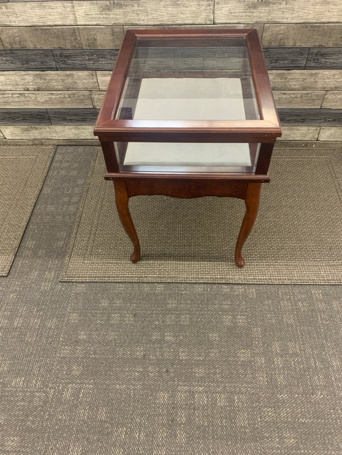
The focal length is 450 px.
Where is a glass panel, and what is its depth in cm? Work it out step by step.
Position in the image: (187, 156)
Opposite edges: (117, 156), (257, 158)
Apparent size = sqrt((257 - 117)^2 + (158 - 156)^2) = 140 px
Actual size: about 37.7 cm
Depth = focal length * actual size / apparent size = 450 * 37.7 / 140 = 121.2 cm
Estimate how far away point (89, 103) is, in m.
1.759
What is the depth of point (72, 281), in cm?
144.0
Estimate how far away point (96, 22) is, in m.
1.505
